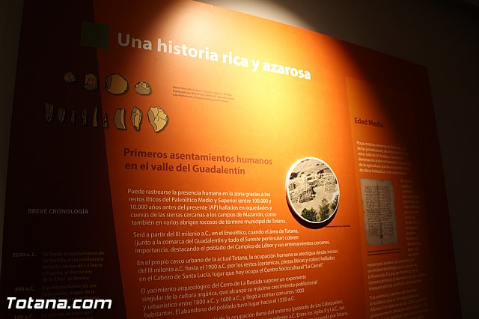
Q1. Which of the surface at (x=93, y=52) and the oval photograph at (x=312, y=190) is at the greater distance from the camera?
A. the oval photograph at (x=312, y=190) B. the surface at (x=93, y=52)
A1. A

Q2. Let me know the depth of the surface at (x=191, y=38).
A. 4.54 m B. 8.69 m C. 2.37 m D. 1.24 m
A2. D

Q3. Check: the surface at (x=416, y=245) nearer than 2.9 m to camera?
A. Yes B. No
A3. A

